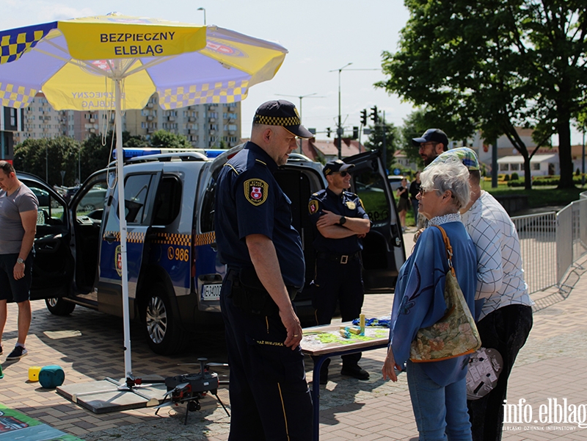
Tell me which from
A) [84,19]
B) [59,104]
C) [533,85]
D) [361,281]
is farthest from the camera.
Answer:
[533,85]

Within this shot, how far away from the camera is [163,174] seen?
272 inches

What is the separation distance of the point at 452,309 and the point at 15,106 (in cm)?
524

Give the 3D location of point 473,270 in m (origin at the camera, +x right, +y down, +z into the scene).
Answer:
(0.93, 0.26, 3.39)

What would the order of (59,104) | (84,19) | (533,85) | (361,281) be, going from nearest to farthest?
1. (84,19)
2. (361,281)
3. (59,104)
4. (533,85)

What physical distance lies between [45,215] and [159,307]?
90.5 inches

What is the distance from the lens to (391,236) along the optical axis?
22.9ft

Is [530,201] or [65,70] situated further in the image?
[530,201]

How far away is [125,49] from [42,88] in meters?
2.47

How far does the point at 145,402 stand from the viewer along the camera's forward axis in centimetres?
527

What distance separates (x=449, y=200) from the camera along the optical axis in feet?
10.8

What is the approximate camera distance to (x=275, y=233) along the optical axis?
11.0ft

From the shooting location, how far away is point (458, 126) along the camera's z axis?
94.7ft

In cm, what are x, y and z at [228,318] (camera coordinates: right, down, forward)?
(-34, 51, 344)

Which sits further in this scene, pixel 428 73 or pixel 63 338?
pixel 428 73

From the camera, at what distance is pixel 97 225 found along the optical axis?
331 inches

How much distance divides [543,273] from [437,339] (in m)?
8.20

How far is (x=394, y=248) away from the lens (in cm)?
700

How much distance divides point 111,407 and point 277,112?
9.89 feet

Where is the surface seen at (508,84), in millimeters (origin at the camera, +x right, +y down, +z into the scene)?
(9066, -5730, 27775)

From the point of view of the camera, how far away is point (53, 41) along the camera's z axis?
18.5 feet

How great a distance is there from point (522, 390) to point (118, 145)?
4054 millimetres

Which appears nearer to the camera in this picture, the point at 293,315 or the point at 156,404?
the point at 293,315
